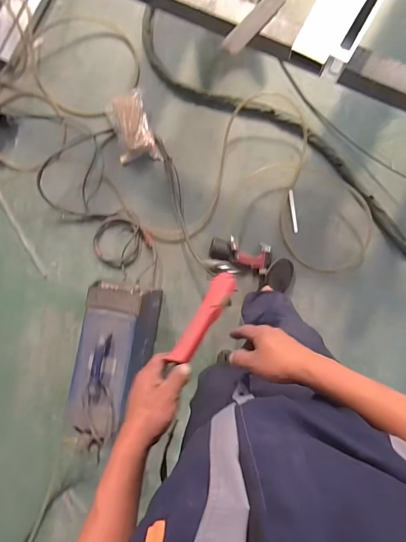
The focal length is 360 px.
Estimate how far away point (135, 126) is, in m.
1.456
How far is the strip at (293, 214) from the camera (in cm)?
145.9
